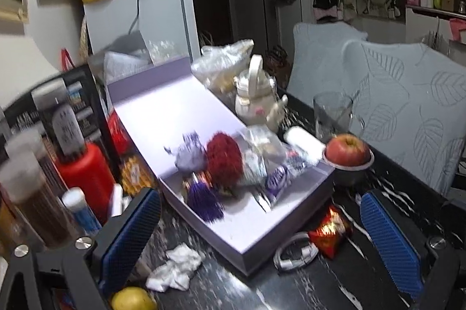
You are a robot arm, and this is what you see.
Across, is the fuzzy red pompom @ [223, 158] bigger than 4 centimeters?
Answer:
yes
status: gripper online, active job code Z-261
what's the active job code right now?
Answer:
the active job code is Z-261.
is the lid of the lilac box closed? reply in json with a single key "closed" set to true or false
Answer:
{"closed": false}
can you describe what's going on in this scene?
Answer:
a cluttered dark table with white marbling holds a pale purple box full of small colourful trinkets. around it are bottles and jars on the left, a teapot and a clear glass mug towards the back, and some fruit. two blue-padded gripper fingers reach in from the bottom corners, and a chair with a leaf-patterned cover stands at the right.
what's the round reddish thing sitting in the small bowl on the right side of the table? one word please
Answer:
apple
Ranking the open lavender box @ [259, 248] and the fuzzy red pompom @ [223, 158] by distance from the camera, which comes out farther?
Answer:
fuzzy red pompom
